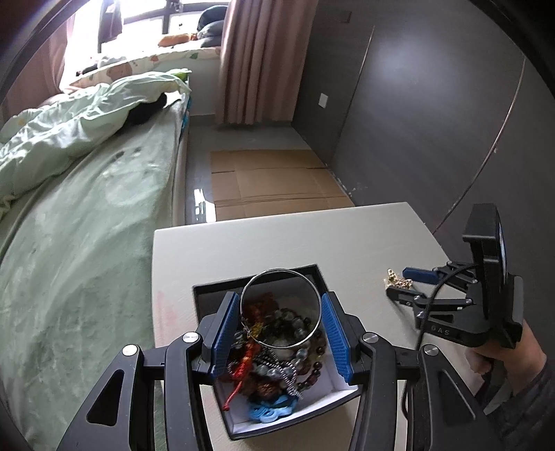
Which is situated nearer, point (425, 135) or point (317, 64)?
point (425, 135)

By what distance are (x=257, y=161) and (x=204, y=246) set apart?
1014 mm

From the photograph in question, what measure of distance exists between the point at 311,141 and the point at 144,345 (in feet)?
4.686

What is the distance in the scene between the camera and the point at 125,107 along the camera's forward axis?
1.181 ft

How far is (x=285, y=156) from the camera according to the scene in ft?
3.990

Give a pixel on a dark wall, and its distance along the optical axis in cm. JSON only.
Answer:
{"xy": [434, 104], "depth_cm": 46.4}

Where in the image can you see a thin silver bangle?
[314, 288]

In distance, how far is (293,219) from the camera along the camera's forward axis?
281 millimetres

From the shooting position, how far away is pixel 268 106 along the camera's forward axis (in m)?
1.327

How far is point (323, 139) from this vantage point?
3.874 feet

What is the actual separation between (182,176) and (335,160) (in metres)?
0.818

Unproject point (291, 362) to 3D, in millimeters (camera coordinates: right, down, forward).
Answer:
(10, 90, 142)

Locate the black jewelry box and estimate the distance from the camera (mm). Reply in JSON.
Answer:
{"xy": [205, 295], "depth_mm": 148}

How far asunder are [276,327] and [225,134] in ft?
4.775

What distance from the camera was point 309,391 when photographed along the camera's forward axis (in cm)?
15.2

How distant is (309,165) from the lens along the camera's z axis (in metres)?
1.191

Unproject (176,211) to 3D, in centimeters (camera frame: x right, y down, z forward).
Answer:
(-26.2, -7.6, 49.8)

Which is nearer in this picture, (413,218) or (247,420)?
(247,420)

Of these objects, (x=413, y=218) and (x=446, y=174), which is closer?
(x=413, y=218)

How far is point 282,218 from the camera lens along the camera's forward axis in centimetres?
28.0

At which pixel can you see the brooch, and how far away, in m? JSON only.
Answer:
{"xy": [397, 279], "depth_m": 0.243}
